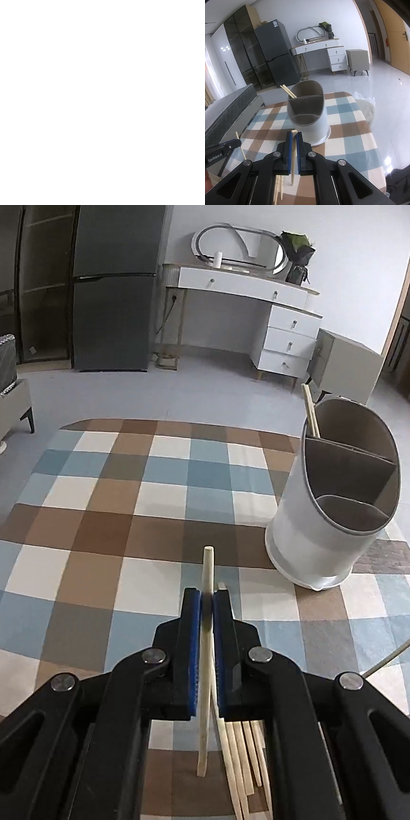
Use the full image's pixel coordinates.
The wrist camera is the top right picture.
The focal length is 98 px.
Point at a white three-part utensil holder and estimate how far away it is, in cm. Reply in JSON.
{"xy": [307, 110], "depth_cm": 28.3}
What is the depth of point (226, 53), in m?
1.73
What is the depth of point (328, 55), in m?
1.49
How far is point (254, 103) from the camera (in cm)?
115.2
